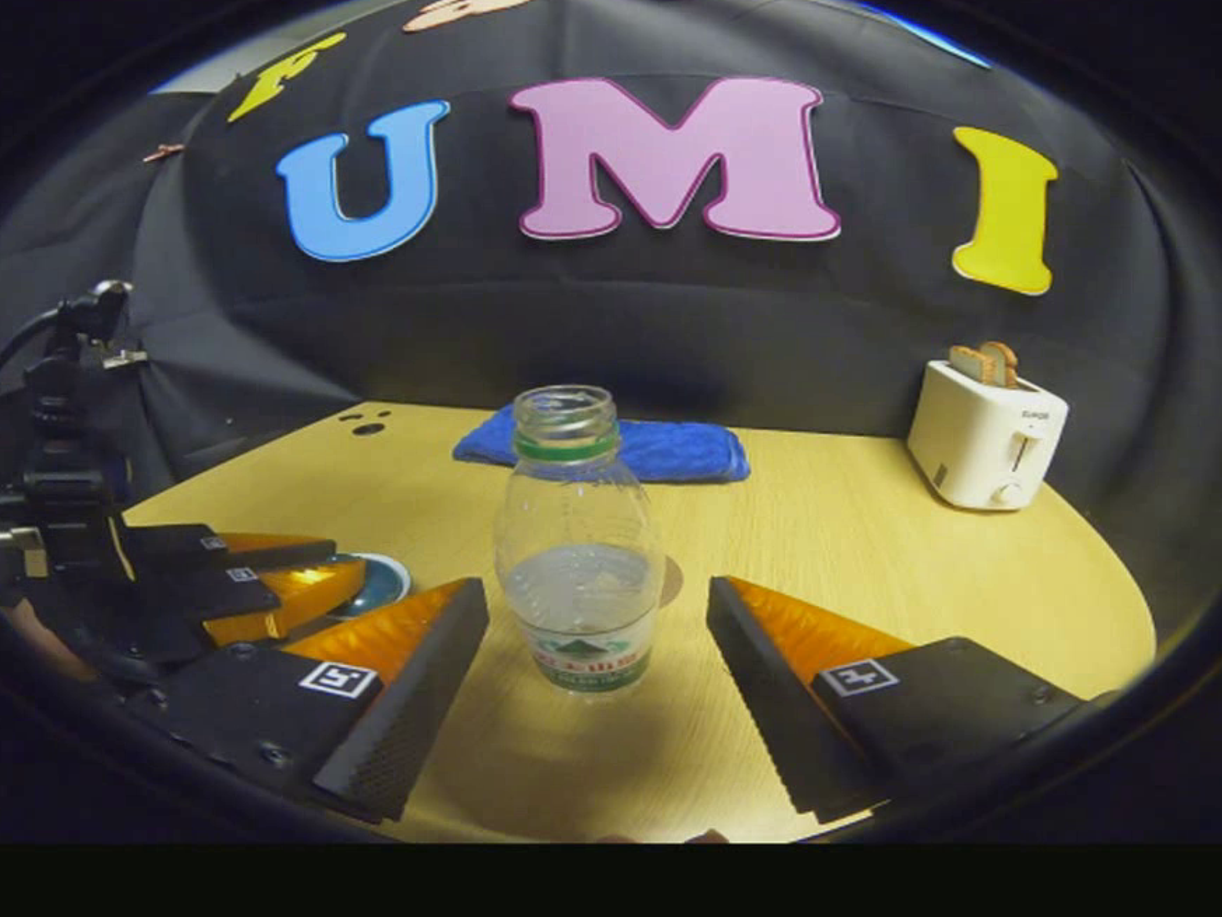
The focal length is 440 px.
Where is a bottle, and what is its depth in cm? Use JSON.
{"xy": [578, 557], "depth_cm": 14.3}
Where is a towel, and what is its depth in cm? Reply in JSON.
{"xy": [672, 452], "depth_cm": 47.5}
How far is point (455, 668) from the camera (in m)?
0.11
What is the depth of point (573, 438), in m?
0.12
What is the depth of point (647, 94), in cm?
35.8
